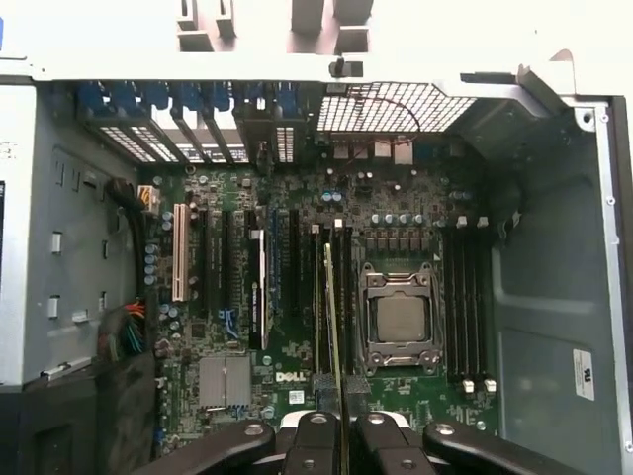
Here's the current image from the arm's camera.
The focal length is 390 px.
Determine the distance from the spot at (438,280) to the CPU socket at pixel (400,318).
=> 0.052 m
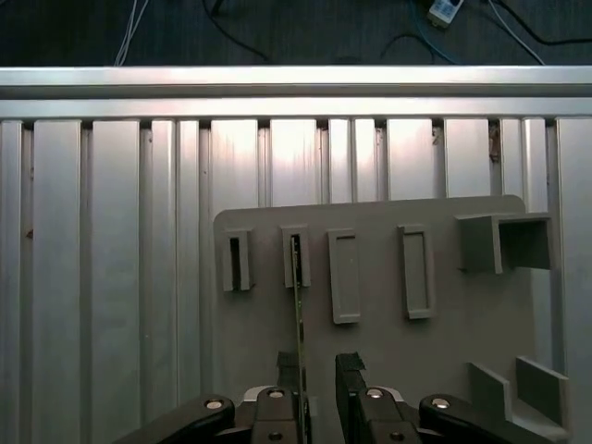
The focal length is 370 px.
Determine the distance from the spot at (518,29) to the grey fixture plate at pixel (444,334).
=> 1.265 m
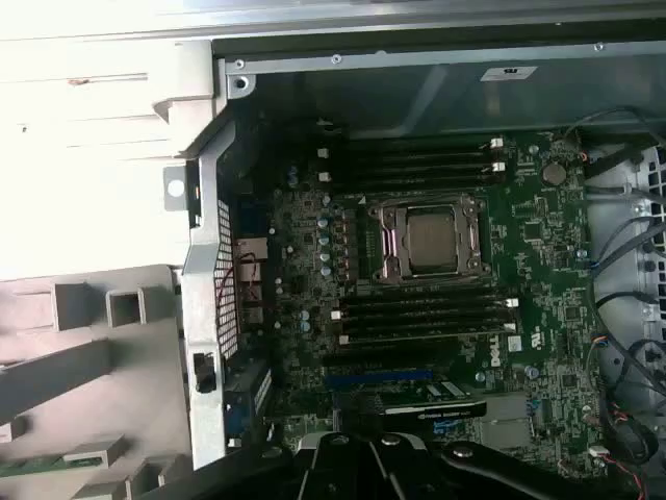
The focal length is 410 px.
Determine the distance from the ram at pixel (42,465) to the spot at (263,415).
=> 0.214 m
